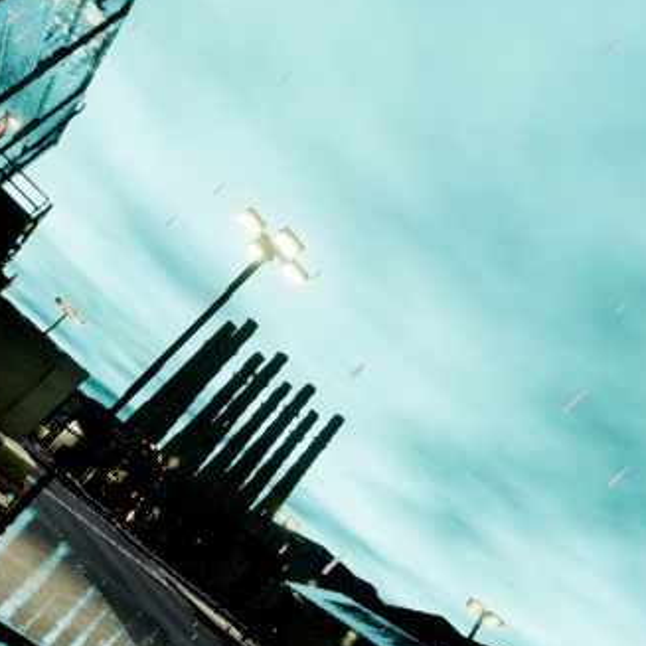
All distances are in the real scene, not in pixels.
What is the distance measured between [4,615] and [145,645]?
9531 mm

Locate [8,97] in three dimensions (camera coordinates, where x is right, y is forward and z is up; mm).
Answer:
(-10084, 21718, 7147)

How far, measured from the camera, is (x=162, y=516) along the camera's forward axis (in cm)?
7808

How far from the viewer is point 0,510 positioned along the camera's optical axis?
14.3 metres

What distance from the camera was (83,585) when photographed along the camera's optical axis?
59.5 feet

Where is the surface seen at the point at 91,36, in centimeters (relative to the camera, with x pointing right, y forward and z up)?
(-786, 2309, 970)

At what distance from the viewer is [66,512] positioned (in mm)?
39796

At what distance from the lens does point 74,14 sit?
20540 millimetres

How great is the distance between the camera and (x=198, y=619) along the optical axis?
130ft

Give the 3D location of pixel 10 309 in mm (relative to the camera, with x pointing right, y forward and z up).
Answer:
(-10204, 21512, 326)

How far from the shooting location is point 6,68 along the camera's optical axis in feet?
64.5

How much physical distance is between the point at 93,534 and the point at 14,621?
1281 inches

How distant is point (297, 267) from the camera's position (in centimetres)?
1733

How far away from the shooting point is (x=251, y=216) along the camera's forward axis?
16.7 metres
